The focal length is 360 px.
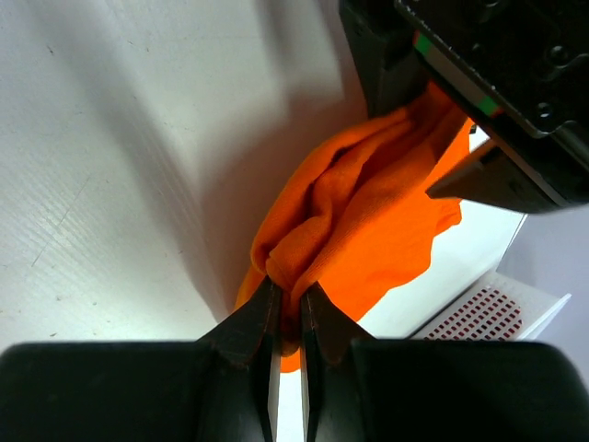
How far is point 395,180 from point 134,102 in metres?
0.103

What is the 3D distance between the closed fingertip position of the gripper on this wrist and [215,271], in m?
0.087

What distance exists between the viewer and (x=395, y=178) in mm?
138

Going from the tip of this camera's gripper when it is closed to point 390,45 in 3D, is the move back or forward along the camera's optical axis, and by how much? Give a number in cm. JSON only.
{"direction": "back", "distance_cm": 3.6}

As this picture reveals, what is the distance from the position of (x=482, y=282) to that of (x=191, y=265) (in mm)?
524

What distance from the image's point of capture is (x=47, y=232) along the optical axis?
0.148 metres

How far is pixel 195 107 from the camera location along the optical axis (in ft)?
0.494

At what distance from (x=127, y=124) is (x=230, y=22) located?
56mm

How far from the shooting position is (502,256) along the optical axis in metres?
0.582

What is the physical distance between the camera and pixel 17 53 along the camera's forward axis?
0.356 feet

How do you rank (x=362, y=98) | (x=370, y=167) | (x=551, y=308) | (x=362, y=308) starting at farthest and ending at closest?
1. (x=551, y=308)
2. (x=362, y=308)
3. (x=362, y=98)
4. (x=370, y=167)

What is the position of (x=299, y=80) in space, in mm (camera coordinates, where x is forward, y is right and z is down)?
(171, 4, -66)

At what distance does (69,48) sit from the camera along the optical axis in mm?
114

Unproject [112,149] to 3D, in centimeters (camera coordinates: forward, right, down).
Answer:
(14.2, -7.0, -2.8)

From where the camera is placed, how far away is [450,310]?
1.842 feet

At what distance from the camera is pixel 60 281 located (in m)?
0.165

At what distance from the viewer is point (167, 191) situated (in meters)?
0.168

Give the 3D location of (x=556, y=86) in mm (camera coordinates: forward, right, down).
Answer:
(78, 58, -29)

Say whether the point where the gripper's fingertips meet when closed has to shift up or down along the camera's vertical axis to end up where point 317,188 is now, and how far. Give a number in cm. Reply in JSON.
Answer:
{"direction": "up", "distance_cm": 3.2}

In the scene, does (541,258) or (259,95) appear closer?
(259,95)

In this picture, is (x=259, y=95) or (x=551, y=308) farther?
(x=551, y=308)

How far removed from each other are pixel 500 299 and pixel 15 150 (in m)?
0.605

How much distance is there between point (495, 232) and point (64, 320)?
1.655 ft

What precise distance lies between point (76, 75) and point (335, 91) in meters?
0.118

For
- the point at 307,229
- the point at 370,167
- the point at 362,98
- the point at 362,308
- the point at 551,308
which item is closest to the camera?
the point at 307,229

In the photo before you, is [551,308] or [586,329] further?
[586,329]

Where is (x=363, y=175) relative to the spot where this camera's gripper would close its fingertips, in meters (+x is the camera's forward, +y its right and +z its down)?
(0.003, 0.030, -0.039)
